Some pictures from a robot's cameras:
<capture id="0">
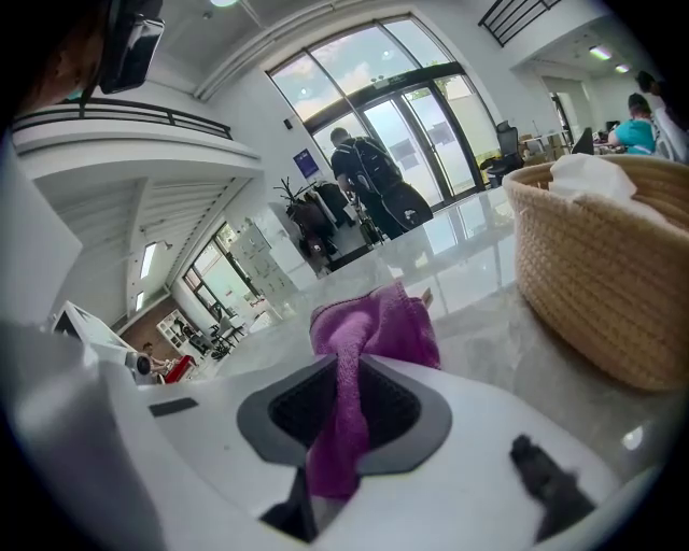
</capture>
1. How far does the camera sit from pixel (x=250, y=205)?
Maybe 2.86 metres.
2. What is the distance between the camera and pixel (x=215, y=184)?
2.32 metres from the camera.
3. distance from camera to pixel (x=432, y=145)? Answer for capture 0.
Pixel (x=432, y=145) sits about 2.40 metres away.
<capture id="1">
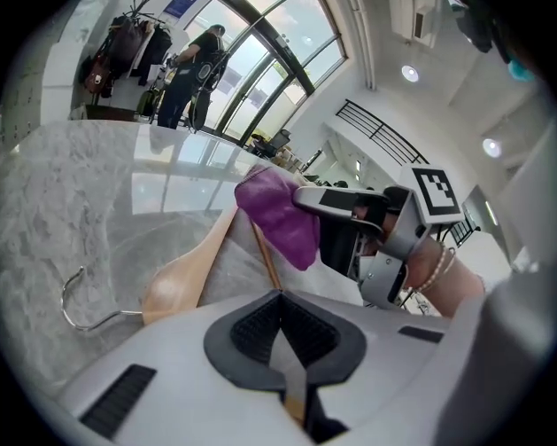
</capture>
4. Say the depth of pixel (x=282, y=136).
That's 3.17 metres.
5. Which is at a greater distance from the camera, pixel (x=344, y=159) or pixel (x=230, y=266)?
I'd go with pixel (x=344, y=159).
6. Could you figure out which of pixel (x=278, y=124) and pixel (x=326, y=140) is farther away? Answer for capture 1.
Pixel (x=326, y=140) is the more distant one.
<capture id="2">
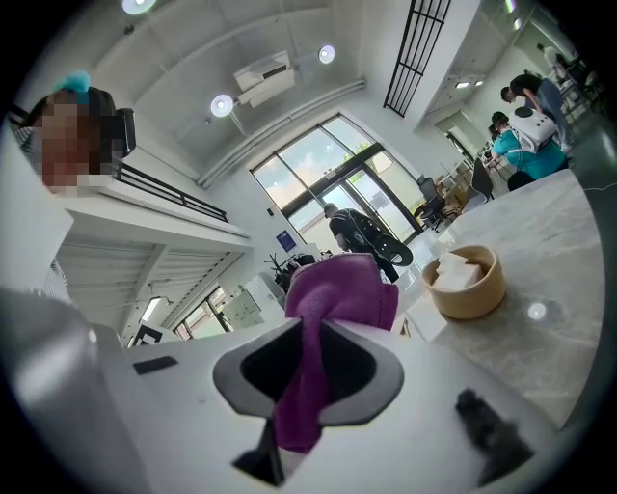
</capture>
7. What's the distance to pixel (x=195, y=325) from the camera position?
It's about 3.68 metres away.
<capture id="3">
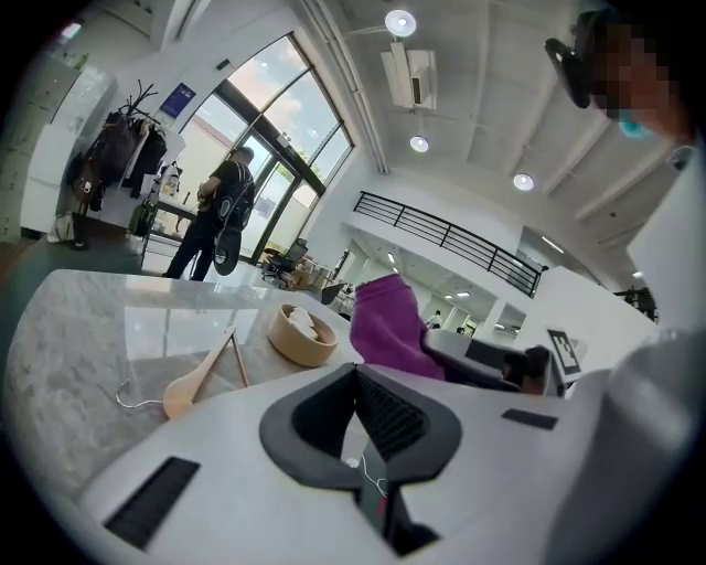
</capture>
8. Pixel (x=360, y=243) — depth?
7.10 metres from the camera.
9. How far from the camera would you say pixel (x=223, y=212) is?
1.12 metres, roughly.
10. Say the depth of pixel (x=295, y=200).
Its depth is about 3.98 metres.
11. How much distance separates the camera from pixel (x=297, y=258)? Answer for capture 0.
2.76 metres from the camera.
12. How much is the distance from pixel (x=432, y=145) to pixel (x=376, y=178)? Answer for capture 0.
It comes to 2.52 metres.
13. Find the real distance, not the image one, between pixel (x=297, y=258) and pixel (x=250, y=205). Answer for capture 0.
I get 1.59 metres.
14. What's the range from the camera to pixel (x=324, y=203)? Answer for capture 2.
Somewhere near 3.75 metres.
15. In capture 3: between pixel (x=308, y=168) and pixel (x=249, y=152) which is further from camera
Pixel (x=308, y=168) is further.
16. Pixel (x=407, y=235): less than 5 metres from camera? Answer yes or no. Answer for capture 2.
Yes.
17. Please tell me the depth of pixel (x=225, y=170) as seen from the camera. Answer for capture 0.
Depth: 1.85 metres.
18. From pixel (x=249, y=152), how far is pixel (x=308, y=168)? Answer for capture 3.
Straight line: 2.90 metres.
